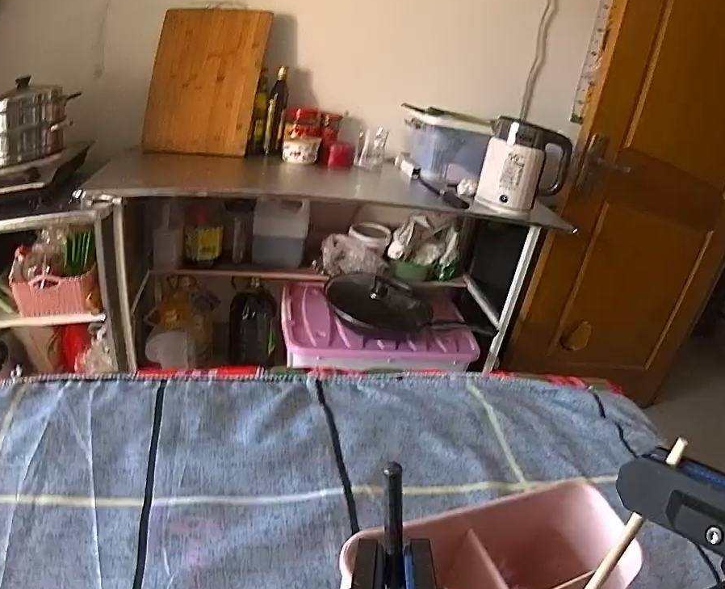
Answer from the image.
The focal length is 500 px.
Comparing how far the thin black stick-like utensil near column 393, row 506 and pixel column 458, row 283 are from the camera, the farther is pixel column 458, row 283.
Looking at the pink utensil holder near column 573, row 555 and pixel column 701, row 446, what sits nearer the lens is the pink utensil holder near column 573, row 555.
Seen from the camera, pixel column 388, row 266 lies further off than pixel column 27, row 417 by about 112 cm.
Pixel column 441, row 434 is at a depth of 45 cm.
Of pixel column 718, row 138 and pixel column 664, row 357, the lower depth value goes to pixel column 718, row 138.
